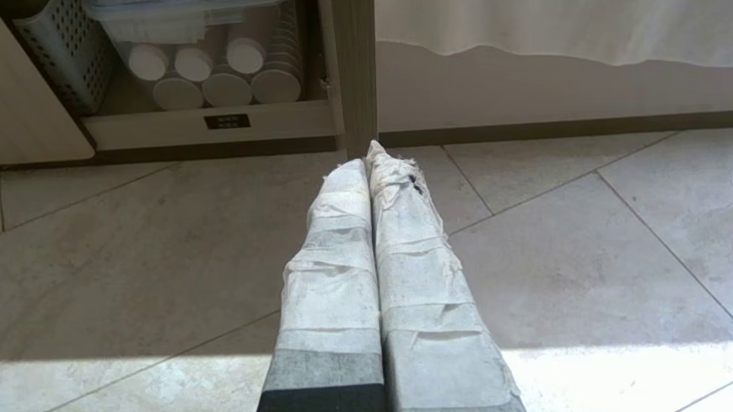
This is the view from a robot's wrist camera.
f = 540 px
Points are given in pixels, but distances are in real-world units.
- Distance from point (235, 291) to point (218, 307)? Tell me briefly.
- Just about 3.3 cm.
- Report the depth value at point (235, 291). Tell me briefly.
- 78.3 cm, roughly.
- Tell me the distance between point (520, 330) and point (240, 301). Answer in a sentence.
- That's roughly 38.8 cm.
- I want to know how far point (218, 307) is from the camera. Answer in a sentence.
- It's about 77.0 cm away.
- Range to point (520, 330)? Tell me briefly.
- About 73.8 cm.
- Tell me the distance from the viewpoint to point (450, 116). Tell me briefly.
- Roughly 85.7 cm from the viewpoint.
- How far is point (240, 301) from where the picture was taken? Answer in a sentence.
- It's roughly 77.4 cm from the lens.
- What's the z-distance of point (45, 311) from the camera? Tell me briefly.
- Approximately 77.2 cm.
